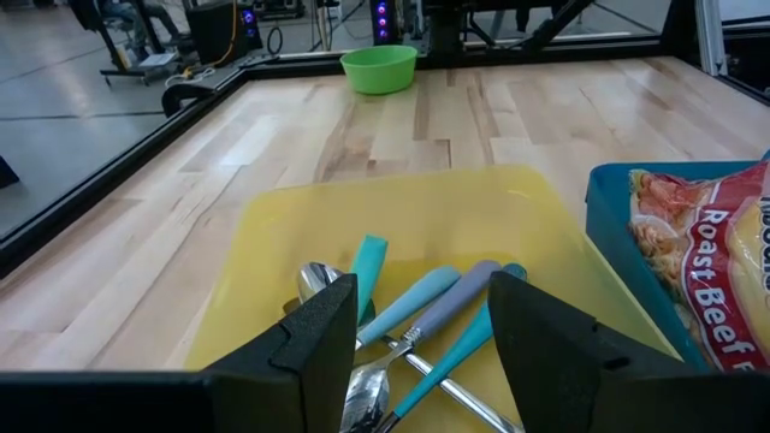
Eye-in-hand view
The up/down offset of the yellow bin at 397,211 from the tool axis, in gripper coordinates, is 3 cm down.
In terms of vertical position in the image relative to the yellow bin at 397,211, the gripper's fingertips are further down.
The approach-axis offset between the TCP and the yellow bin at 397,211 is 15 cm.
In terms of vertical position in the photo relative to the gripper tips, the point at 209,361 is further down.
